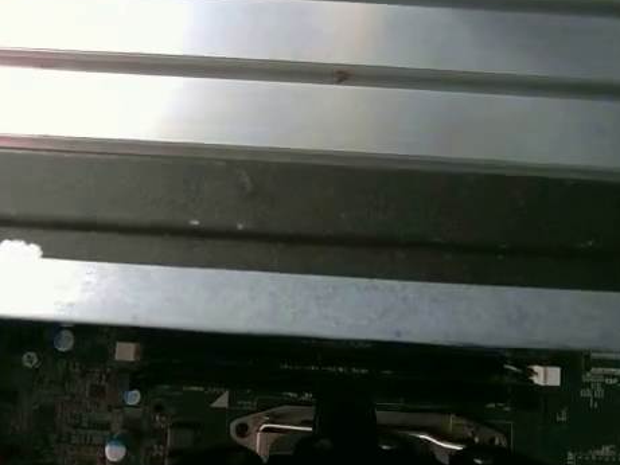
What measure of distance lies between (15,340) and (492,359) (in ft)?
0.59

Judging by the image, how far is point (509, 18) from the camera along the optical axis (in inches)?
9.39

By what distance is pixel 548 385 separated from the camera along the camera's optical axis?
0.616 ft

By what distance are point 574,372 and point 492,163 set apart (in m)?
0.09

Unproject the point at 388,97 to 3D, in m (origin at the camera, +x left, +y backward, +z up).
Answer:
(-0.034, -0.230, 0.059)

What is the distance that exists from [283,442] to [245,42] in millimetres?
167

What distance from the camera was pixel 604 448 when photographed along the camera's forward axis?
203 mm

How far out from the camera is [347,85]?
9.13 inches

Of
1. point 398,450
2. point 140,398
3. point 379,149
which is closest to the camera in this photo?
point 398,450

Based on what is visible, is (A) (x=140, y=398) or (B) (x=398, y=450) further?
(A) (x=140, y=398)

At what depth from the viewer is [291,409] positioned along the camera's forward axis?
0.20 m

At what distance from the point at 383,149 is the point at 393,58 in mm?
46

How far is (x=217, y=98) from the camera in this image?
22.8 cm

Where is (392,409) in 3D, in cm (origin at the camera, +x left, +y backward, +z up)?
(-3.0, -20.2, -6.6)

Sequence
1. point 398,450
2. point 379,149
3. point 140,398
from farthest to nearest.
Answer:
point 379,149, point 140,398, point 398,450

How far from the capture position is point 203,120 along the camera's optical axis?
226mm

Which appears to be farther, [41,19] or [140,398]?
[41,19]

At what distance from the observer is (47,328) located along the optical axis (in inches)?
7.98

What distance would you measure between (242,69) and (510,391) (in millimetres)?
171

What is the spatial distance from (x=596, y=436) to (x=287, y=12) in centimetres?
21.5

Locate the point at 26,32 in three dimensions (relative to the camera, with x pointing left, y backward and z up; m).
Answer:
(0.128, -0.234, 0.090)

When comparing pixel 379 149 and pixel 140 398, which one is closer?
pixel 140 398

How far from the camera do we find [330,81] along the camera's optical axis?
0.763 ft
